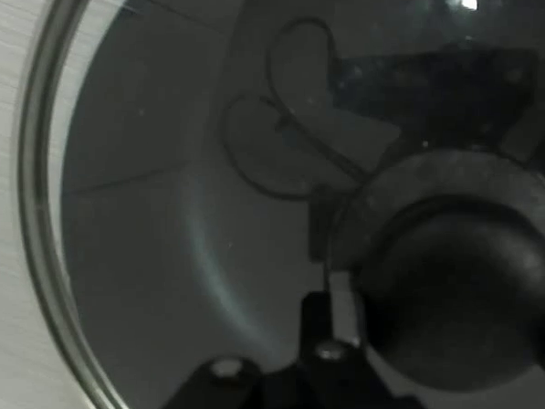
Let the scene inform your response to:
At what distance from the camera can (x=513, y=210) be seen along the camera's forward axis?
0.481ft

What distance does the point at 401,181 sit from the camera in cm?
15.6

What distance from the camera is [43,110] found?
198mm

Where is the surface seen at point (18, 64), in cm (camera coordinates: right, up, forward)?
(-12.2, 6.7, 34.0)

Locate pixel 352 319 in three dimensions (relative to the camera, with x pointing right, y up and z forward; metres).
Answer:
(0.017, -0.024, 0.136)

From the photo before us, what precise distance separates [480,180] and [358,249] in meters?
0.032

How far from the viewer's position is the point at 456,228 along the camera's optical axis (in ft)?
0.463

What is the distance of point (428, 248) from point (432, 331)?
19 millimetres

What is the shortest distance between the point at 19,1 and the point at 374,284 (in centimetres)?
26.0

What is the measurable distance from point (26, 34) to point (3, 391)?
7.54 inches

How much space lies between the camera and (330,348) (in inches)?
4.91

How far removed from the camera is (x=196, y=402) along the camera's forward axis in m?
0.108

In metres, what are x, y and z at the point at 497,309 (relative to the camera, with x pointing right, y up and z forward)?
(0.049, -0.023, 0.141)

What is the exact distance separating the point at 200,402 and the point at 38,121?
0.391ft

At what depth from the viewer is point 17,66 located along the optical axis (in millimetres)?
340

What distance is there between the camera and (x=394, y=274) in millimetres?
144

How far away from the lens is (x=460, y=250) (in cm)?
14.1
